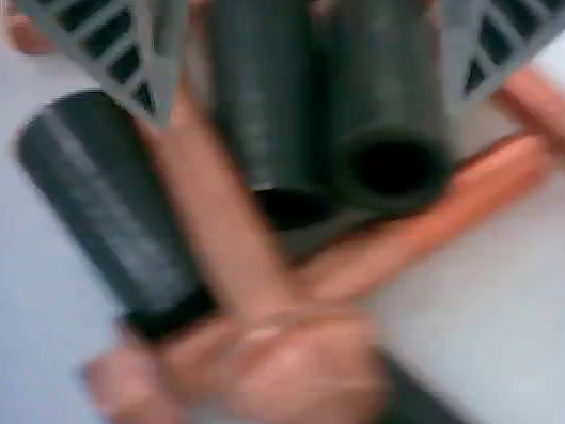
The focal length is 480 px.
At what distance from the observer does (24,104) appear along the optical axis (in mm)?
146

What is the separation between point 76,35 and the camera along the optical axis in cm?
6.9

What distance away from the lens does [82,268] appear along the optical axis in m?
0.171

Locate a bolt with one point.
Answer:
(249, 269)

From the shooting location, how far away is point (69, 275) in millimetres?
173

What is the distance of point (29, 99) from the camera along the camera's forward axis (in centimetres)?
14.6

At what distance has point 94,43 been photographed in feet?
0.240

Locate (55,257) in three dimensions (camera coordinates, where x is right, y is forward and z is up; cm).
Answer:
(-8.0, 17.0, -1.6)

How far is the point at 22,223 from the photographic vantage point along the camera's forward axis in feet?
0.537

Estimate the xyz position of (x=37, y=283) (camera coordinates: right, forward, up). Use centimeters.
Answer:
(-8.9, 17.5, -2.6)

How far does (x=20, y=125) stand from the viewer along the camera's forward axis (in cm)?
14.9

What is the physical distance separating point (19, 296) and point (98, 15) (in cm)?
14.1

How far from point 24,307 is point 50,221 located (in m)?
0.040

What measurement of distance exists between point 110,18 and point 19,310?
0.145 m
